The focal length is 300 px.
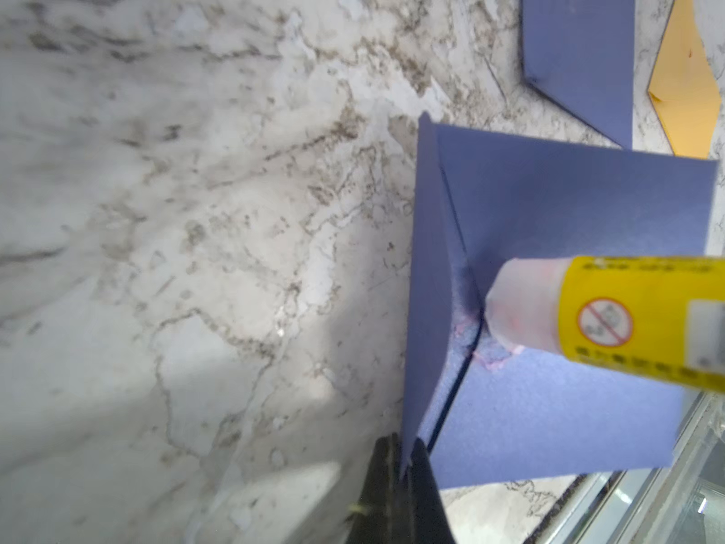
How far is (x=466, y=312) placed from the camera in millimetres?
99

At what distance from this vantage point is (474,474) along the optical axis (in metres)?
0.10

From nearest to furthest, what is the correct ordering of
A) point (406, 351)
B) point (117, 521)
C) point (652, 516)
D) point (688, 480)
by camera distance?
point (117, 521) → point (406, 351) → point (652, 516) → point (688, 480)

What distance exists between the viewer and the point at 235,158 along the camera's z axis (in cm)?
8.0

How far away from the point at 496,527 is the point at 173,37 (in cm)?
18.2

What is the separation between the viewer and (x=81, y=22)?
2.69 inches

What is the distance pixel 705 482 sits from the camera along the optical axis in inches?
8.39

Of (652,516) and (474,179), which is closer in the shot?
(474,179)

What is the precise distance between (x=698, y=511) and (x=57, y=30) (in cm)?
41.2

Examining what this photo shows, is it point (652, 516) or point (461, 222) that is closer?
point (461, 222)

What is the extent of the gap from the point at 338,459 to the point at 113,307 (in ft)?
0.22

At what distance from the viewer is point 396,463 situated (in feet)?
0.27

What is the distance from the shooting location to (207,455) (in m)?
0.08

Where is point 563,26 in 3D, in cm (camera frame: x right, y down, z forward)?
(9.7, -11.0, 13.9)

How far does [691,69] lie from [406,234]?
0.30 metres

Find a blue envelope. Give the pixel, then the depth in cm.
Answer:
(565, 414), 10.7 cm

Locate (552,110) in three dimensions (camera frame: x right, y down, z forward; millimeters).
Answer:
(91, -72, 137)

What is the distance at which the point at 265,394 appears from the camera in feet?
0.27
